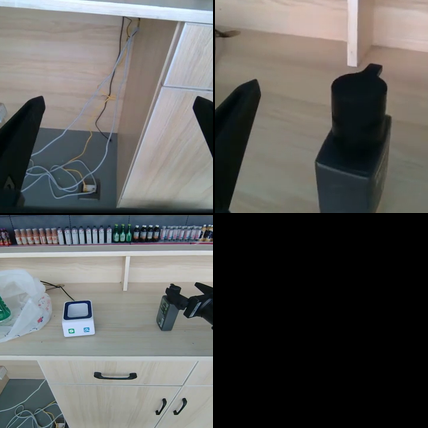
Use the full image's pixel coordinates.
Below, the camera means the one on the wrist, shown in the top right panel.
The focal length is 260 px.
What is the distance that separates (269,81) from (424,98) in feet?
0.822

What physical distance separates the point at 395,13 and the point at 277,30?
0.291m

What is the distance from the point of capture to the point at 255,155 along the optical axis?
303 mm

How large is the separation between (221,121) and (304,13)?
0.507 m

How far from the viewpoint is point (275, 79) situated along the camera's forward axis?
0.451m

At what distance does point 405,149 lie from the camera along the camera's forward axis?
296mm

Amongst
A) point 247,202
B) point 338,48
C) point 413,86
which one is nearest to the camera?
point 247,202

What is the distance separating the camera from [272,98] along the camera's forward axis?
15.76 inches

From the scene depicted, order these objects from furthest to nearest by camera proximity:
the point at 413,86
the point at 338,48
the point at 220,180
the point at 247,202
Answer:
the point at 338,48 > the point at 413,86 > the point at 247,202 > the point at 220,180

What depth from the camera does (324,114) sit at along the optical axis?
14.23 inches

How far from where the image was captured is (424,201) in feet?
0.788

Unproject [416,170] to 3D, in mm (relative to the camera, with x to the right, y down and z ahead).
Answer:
(101, 68, 270)

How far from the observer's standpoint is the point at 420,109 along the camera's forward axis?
355 millimetres

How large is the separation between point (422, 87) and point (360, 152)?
0.947 ft

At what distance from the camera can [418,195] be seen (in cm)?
24.6

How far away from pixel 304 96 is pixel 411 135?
0.554 feet

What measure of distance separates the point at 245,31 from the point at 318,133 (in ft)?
1.380

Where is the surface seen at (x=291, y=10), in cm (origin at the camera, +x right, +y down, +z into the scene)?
(-6.6, -21.2, 57.1)

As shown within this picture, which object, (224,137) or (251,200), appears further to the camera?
(251,200)

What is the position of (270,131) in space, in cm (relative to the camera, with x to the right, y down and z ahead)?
(-6.4, 3.2, 33.6)

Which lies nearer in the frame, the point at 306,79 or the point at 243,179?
the point at 243,179

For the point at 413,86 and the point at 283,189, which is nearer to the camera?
the point at 283,189

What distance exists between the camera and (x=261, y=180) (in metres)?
0.274
